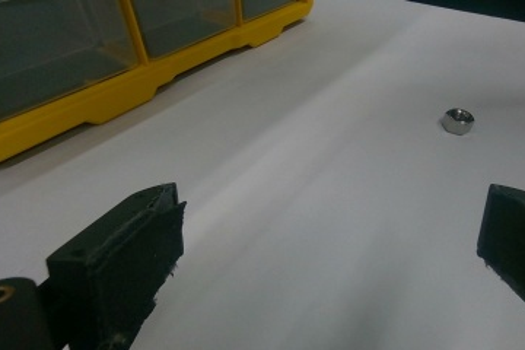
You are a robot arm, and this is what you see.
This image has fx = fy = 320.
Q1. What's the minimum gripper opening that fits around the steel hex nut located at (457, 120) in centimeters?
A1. 2.2 cm

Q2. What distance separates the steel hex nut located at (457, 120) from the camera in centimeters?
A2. 25.8 cm

